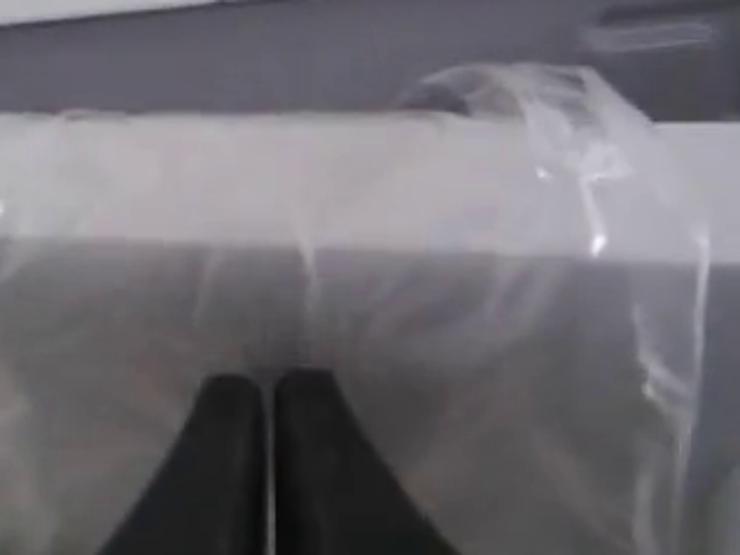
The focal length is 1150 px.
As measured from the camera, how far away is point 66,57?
0.604 feet

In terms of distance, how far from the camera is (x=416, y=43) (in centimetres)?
17.8

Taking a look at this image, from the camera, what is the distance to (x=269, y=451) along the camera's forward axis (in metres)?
0.105

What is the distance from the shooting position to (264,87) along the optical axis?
0.184 metres

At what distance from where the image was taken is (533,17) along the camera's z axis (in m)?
0.175

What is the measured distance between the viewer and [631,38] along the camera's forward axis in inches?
6.90

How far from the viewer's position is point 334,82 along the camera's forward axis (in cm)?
18.3
